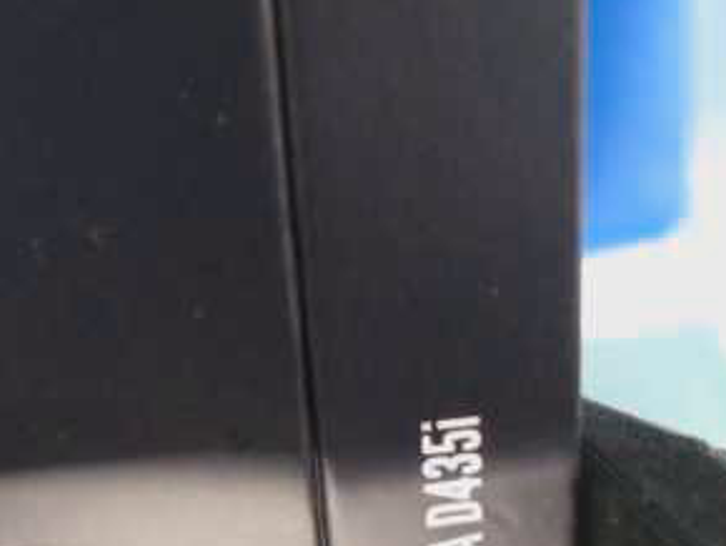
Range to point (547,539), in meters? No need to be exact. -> Somewhere near 0.14 m.
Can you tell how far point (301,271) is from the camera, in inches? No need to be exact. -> Looks like 5 in.
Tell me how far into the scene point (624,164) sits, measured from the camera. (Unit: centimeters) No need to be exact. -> I'd estimate 29 cm.
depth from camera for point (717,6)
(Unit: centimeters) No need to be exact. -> The camera is 27 cm from point (717,6).
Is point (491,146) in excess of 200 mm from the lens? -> Nope
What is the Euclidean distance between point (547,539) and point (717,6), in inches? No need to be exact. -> Looks like 6 in.
